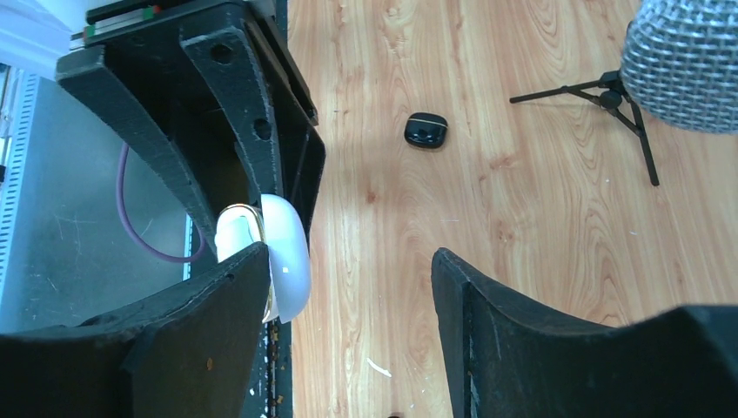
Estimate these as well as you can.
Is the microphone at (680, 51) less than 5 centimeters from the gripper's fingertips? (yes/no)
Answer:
no
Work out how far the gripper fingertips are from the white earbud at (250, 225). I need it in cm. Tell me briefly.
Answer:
4.5 centimeters from the fingertips.
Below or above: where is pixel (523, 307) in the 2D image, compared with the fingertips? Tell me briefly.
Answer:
Pixel (523, 307) appears below the fingertips in the 2D image.
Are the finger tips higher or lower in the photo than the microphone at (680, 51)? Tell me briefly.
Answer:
The finger tips are lower in the photo.
